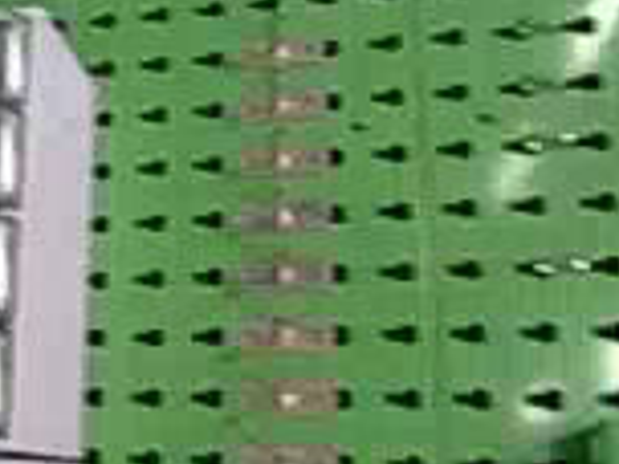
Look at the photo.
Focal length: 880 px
What is the depth value of point 559,388? Roughly is fine.
Answer: Point 559,388 lies at roughly 0.70 m from the camera.
Please tell me the depth of the drawer cabinets at pixel 54,250 as seen from the camera. Roughly is fine.
Answer: Along the camera's viewing axis, the drawer cabinets at pixel 54,250 is 0.65 m out.
Depth reading at point 547,152? Roughly is fine.
Answer: The distance from the camera to point 547,152 is 0.75 m.
Give me the depth of point 246,59. Roughly is fine.
Answer: The distance from the camera to point 246,59 is 0.79 m.
At what distance from the camera does point 152,205 appear? Roughly is fine.
Answer: Point 152,205 lies at roughly 0.76 m from the camera.
